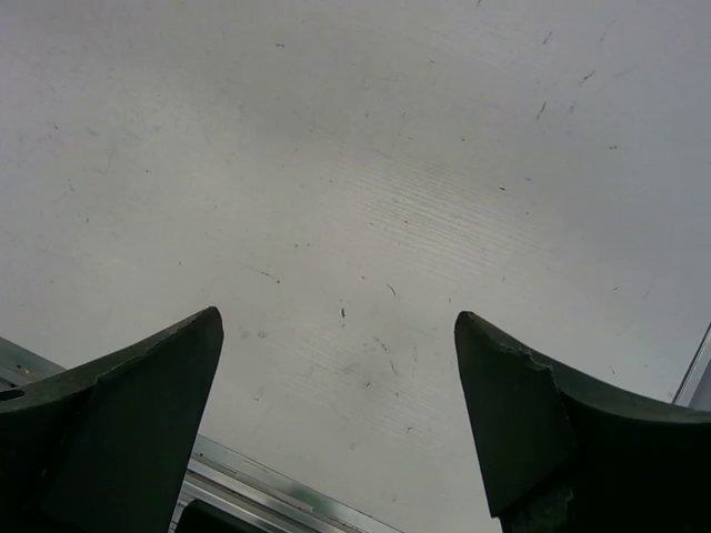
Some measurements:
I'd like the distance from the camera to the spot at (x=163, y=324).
About 38.6 cm from the camera.
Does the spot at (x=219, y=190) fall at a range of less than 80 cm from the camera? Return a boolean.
True
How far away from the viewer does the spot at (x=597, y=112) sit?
About 34.5 cm.
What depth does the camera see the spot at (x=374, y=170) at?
Somewhere near 36.4 cm.
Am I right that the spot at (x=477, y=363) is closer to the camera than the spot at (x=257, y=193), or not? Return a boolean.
True
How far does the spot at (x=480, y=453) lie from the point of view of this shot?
I'd say 12.2 cm.
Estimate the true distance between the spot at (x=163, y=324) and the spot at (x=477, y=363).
About 33.3 cm apart.
